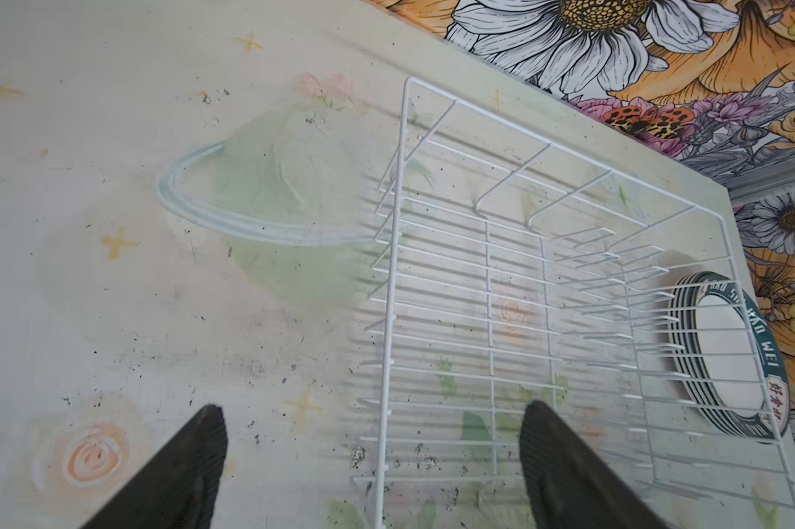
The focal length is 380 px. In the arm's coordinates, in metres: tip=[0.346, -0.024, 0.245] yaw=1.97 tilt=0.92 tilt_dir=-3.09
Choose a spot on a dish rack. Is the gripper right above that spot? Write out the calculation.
Dish rack: pixel (533, 250)
Spot straight below the gripper: (249, 394)
Offset right in the image ≈ 0.322 m
Offset up in the image ≈ 0.143 m
Image right, in the arm's axes = (cos(yaw), sin(yaw)) = (cos(1.97), sin(1.97)) = (-0.389, 0.921)
Image up, in the arm's axes = (-sin(yaw), cos(yaw)) = (-0.921, -0.389)
Move = offset right × image right + offset up × image up = 0.322 × (-0.389, 0.921) + 0.143 × (-0.921, -0.389) = (-0.257, 0.241) m
Target = tip + move = (0.346, -0.024) + (-0.257, 0.241) = (0.089, 0.217) m
Distance to move = √((-0.257)² + 0.241²) = 0.352 m
Lined up (within 0.02 m)? 0.352 ≥ 0.02, so no
